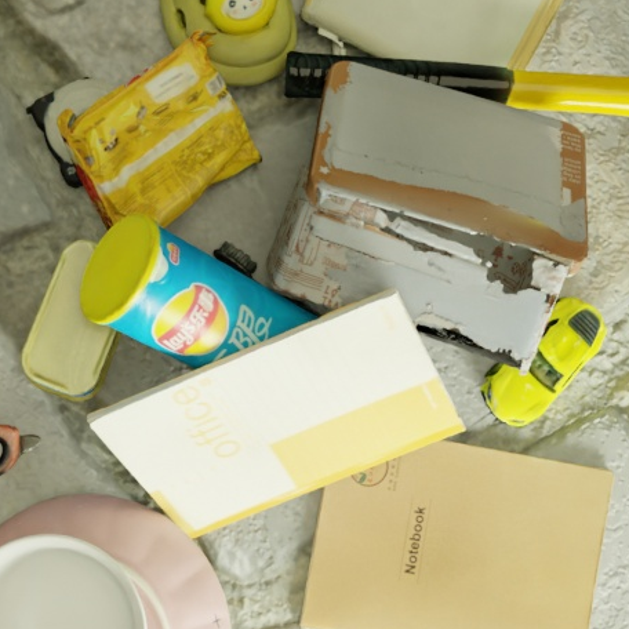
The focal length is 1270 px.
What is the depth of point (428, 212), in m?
0.742
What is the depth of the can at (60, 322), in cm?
83.5
